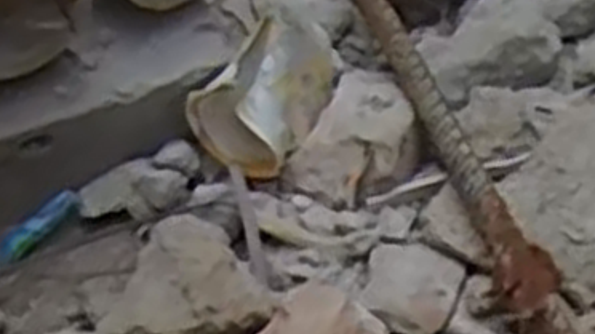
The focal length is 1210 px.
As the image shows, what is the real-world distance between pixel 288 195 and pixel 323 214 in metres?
0.029

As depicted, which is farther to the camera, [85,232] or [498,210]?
[85,232]

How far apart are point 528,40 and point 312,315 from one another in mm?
221

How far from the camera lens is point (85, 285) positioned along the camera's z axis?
65.1 centimetres

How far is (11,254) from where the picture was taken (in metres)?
0.655

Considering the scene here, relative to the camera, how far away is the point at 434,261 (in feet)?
2.035

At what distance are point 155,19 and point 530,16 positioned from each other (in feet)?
0.694

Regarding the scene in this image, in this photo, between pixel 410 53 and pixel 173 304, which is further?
pixel 410 53

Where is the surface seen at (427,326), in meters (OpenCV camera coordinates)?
(0.062, 0.076, 0.577)

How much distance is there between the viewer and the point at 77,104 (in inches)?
25.36

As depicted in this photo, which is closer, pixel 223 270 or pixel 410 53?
pixel 223 270

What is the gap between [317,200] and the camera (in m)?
0.658

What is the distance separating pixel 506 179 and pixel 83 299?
23.1cm

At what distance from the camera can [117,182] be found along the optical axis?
26.36 inches

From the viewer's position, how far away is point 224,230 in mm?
633

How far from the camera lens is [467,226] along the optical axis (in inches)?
24.14

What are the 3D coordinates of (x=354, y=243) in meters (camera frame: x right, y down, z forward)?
(0.030, 0.040, 0.632)

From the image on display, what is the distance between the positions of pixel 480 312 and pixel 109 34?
255 mm

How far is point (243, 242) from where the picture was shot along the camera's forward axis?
0.635 meters

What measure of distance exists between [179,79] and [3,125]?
9.5 cm

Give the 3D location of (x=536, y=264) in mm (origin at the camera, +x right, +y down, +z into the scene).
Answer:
(113, 46, 567)
